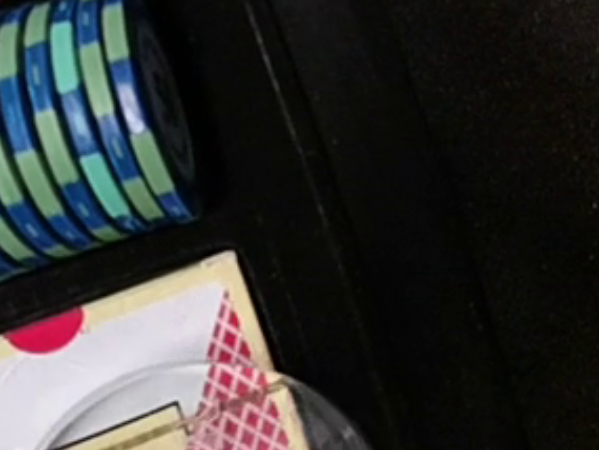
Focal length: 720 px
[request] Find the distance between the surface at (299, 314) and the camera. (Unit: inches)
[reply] 4.6in
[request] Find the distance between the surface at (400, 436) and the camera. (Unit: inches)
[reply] 4.4in
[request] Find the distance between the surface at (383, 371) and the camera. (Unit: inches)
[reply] 4.4in
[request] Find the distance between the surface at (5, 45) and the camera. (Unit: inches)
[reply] 3.5in
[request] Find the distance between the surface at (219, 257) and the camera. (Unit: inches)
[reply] 4.5in
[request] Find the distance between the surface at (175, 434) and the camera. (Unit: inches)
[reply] 4.2in
